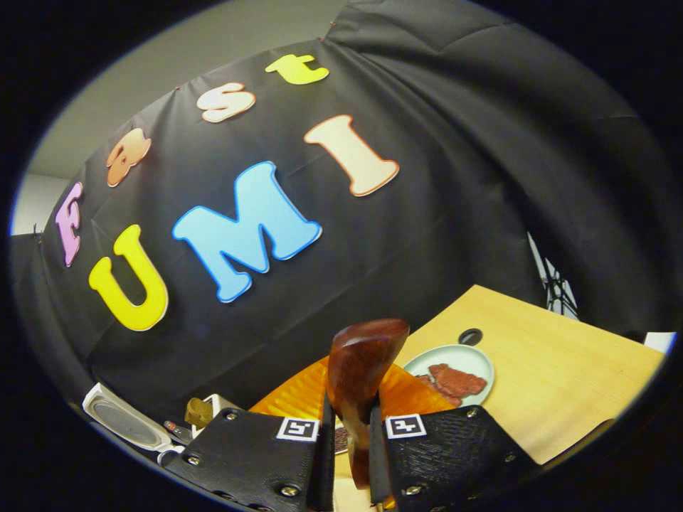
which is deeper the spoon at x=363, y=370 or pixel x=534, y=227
pixel x=534, y=227

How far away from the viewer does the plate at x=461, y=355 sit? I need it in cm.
35.7 cm

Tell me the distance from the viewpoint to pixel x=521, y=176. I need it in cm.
45.4 cm

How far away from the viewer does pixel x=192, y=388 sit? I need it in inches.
19.8 in

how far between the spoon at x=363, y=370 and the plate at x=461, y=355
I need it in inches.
15.6 in

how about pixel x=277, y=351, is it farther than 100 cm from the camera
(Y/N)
N

